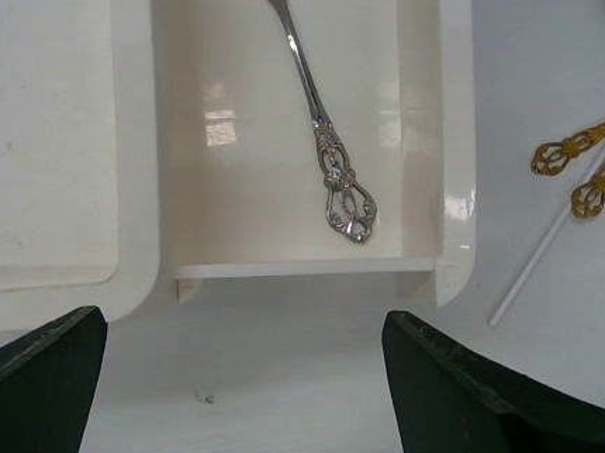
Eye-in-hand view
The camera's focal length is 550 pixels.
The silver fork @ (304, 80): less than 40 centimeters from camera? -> Yes.
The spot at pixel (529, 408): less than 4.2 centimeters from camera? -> No.
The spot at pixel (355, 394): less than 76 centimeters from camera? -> Yes.
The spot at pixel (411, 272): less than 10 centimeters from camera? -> No.
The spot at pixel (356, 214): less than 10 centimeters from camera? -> No.
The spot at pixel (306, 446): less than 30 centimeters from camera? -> No.
